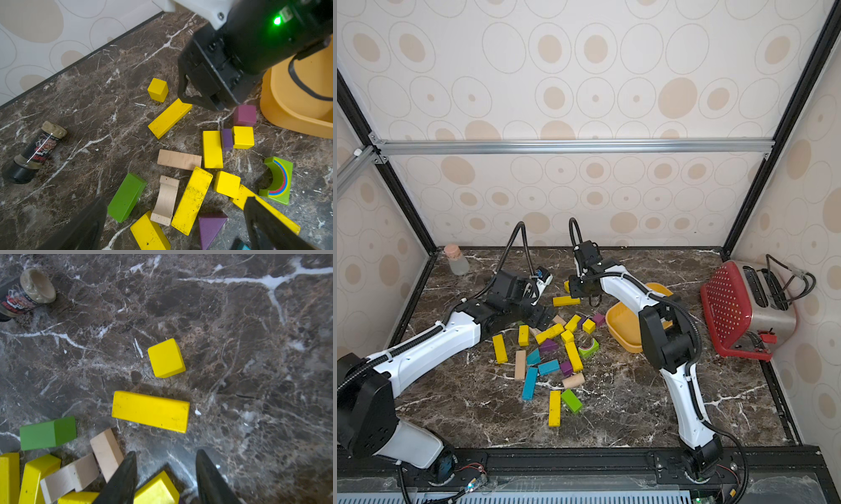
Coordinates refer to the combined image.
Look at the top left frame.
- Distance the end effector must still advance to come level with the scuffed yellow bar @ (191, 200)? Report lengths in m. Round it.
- approximately 0.08 m
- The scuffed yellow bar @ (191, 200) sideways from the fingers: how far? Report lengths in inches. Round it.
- right: 1 in
